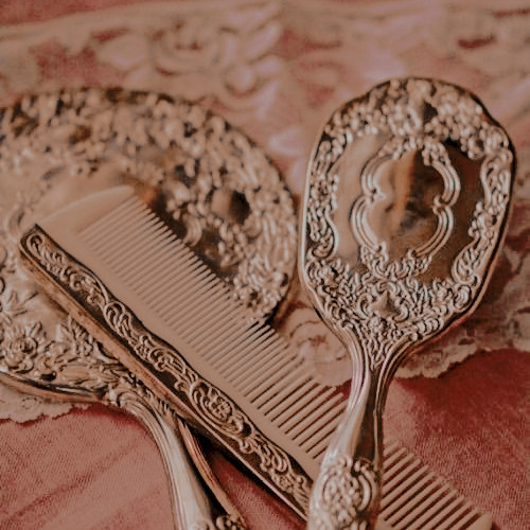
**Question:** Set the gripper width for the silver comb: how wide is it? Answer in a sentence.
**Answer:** My estimate is 39 millimeters.

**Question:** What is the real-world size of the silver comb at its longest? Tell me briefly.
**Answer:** Roughly 170 millimeters.

